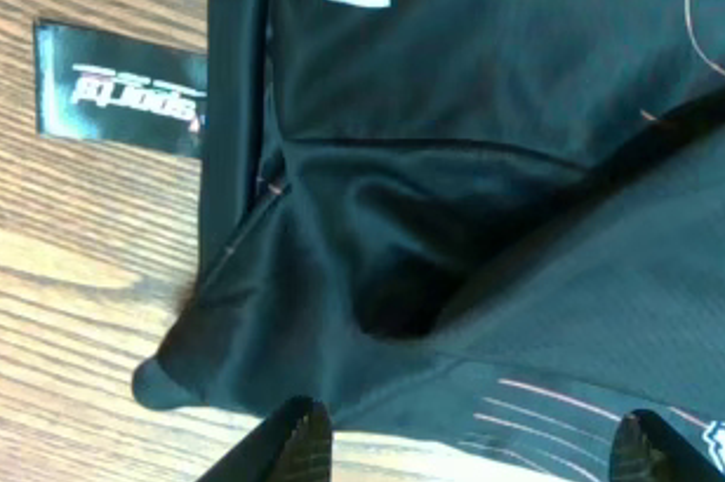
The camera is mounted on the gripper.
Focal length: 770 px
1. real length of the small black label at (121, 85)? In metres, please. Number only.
0.044
